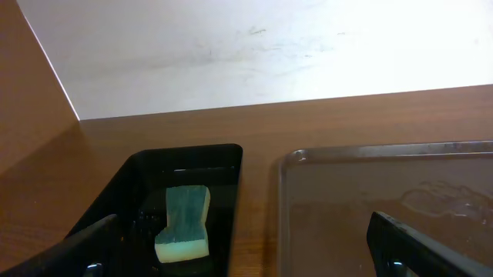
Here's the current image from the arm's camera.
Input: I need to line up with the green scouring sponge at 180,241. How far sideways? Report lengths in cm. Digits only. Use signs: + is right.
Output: -6.7
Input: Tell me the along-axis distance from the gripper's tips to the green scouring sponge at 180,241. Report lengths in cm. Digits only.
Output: 11.1
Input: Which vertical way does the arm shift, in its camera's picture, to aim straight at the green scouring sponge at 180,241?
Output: down
